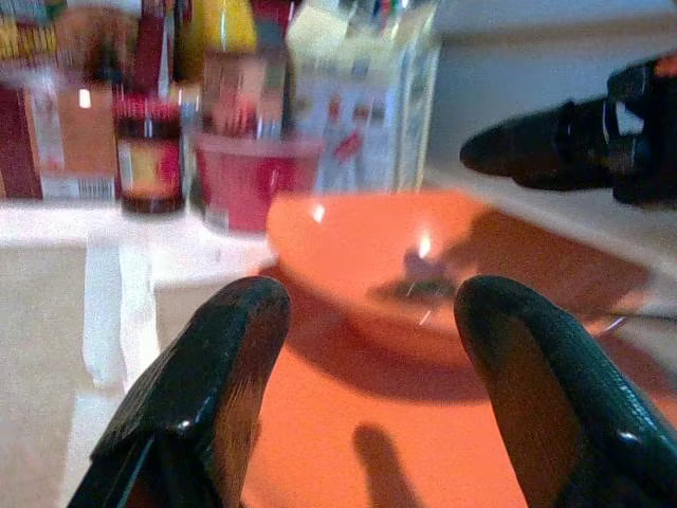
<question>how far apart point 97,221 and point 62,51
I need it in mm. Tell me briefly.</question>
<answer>Roughly 143 millimetres.</answer>
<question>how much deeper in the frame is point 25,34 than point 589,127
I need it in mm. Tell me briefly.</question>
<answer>It's 177 millimetres deeper.</answer>
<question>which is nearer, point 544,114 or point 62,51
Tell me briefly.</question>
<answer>Point 544,114 is nearer the lens.</answer>
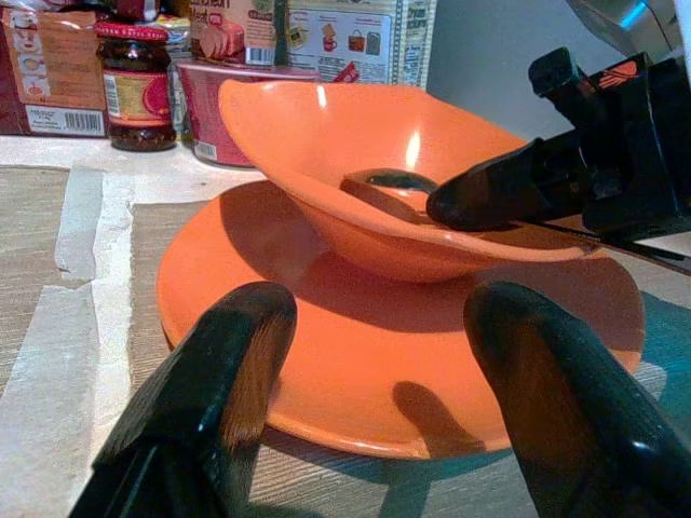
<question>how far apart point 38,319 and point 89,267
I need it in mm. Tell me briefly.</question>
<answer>Roughly 43 millimetres.</answer>
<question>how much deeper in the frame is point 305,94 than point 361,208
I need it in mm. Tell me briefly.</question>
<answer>It's 113 millimetres deeper.</answer>
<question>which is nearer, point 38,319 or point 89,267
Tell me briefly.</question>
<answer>Point 38,319 is nearer the lens.</answer>
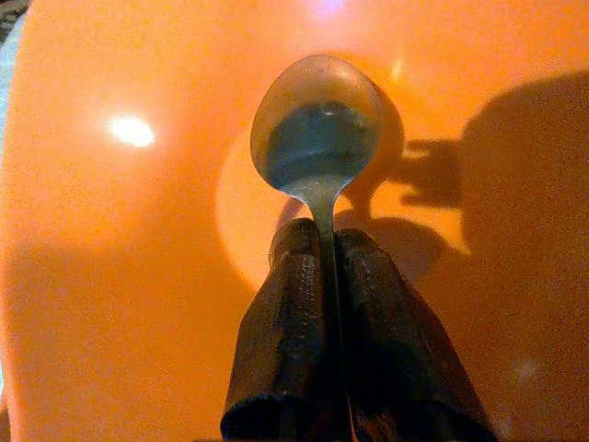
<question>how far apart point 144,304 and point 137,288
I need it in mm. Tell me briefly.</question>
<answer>Roughly 6 millimetres.</answer>
